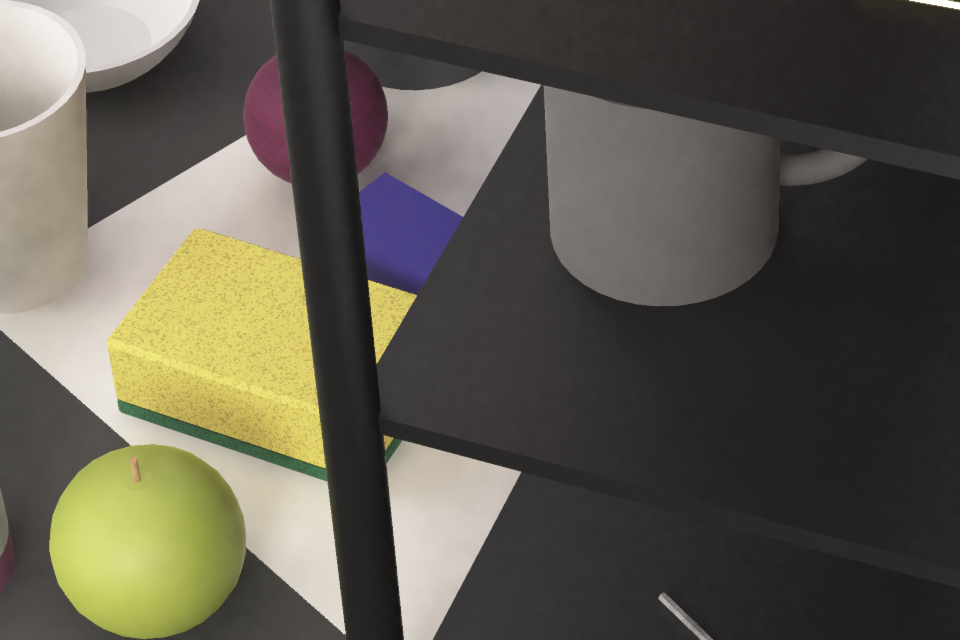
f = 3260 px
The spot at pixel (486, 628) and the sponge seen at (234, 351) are 0.143 meters apart.
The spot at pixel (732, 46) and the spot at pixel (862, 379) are 0.162 meters apart.
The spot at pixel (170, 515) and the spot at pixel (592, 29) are 0.304 meters apart.
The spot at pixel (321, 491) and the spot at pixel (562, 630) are 0.114 meters apart.
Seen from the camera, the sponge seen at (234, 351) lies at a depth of 1.176 meters.
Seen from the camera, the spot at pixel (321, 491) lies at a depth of 1.176 meters.
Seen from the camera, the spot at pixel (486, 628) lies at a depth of 1.118 meters.
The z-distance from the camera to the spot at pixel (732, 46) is 0.853 meters.
